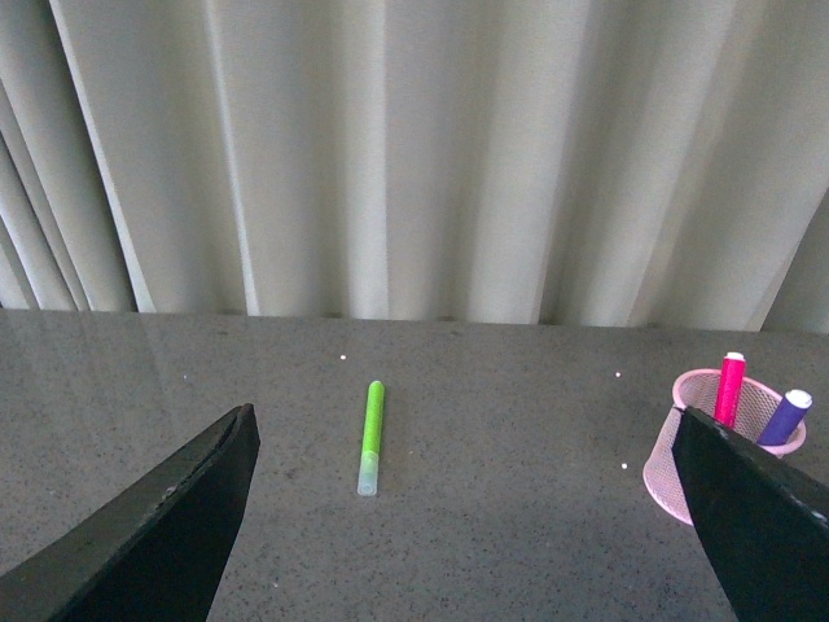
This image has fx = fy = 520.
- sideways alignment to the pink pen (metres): right by 0.212
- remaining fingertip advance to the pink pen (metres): 0.211
